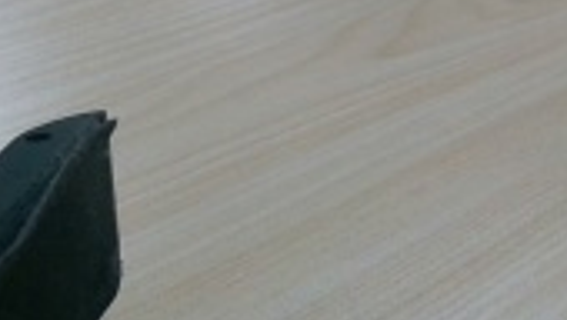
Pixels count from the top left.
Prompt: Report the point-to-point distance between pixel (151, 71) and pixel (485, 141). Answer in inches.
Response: Approximately 4.9 inches

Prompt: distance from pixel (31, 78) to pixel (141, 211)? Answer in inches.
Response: Approximately 3.3 inches

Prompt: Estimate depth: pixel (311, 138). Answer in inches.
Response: Approximately 9.6 inches

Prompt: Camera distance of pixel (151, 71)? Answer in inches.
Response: Approximately 10.7 inches

